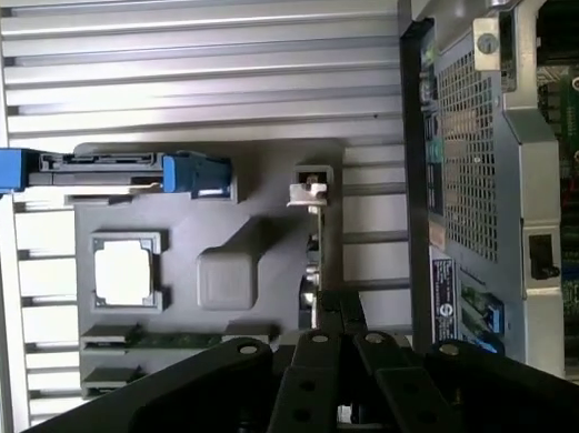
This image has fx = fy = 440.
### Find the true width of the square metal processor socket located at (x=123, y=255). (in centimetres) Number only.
4.6

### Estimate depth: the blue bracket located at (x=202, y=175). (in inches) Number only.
9.2

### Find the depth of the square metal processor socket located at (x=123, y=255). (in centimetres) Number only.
33.9

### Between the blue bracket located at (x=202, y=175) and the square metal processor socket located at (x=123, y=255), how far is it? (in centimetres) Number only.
14.9

